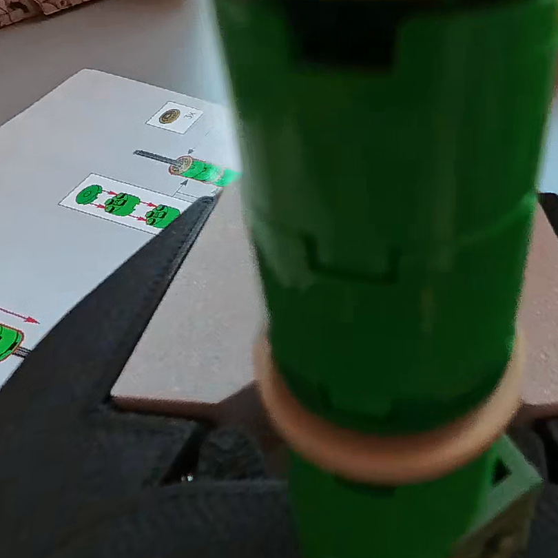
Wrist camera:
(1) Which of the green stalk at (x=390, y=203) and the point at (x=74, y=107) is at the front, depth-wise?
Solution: green stalk at (x=390, y=203)
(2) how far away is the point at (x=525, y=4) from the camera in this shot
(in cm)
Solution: 2.6
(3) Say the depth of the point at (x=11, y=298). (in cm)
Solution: 21.6
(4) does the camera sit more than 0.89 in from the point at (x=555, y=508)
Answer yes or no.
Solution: yes
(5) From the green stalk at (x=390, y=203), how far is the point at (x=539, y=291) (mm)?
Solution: 50
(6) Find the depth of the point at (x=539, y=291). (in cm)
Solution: 7.5
